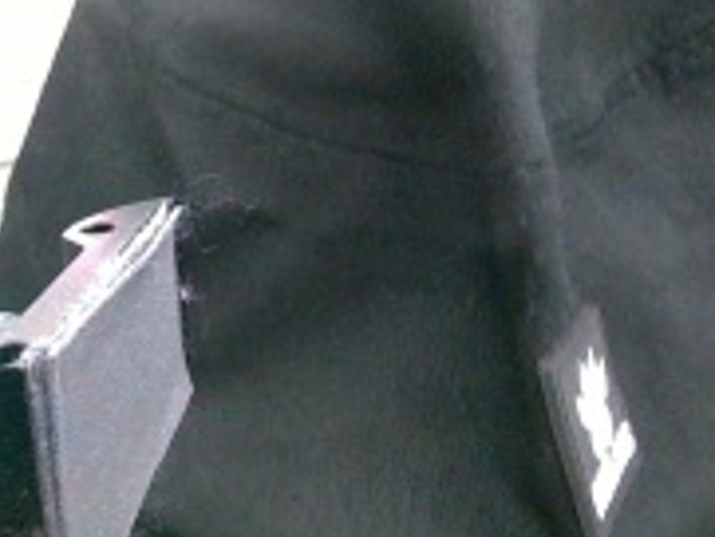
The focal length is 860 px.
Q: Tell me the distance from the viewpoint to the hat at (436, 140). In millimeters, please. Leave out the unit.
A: 159
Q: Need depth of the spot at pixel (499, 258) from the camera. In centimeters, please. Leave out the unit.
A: 15.4
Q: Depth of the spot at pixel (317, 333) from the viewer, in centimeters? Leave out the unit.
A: 16.5
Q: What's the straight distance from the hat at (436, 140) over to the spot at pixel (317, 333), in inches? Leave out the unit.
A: 1.7
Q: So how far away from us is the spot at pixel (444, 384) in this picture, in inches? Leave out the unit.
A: 6.1
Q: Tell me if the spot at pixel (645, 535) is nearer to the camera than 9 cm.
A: no
